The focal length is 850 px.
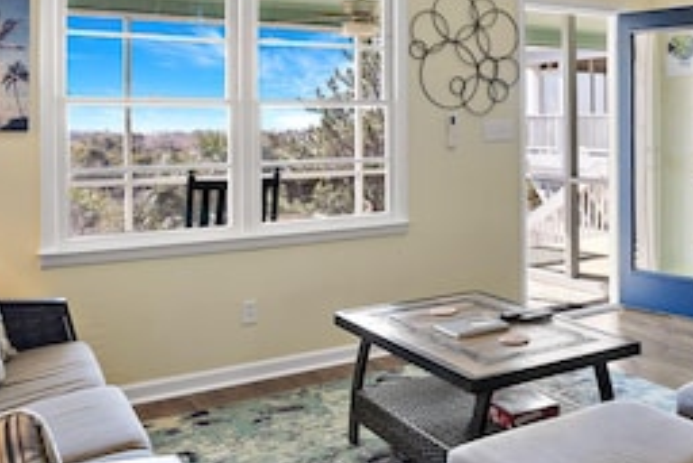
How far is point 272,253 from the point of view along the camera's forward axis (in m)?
4.52

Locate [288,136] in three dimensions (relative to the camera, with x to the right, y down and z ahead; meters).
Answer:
(-0.28, -0.51, 4.60)

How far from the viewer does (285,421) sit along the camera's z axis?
12.7 feet

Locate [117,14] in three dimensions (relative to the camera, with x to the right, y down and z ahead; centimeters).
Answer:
(-105, -104, 421)

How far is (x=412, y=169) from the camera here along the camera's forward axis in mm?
4792

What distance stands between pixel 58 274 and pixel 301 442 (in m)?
1.35

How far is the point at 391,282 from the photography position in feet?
15.8

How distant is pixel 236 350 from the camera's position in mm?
4496

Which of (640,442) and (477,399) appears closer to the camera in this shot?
(640,442)

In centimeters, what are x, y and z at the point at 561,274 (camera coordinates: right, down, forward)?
(174, 36, 680)

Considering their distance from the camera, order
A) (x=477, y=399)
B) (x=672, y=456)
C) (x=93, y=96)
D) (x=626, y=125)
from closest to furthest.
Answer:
(x=672, y=456), (x=477, y=399), (x=93, y=96), (x=626, y=125)

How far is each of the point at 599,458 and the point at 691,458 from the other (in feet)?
0.78

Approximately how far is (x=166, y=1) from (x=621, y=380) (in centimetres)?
287

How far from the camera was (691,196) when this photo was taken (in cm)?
520

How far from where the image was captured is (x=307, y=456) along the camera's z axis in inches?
137

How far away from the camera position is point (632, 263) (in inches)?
219

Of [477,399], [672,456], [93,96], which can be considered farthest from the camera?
[93,96]

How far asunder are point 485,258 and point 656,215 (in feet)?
4.36

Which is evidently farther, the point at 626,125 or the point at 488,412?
the point at 626,125

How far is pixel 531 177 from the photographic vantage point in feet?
22.5

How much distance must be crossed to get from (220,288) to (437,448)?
1.84 metres

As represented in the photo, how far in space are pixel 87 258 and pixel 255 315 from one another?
2.72ft
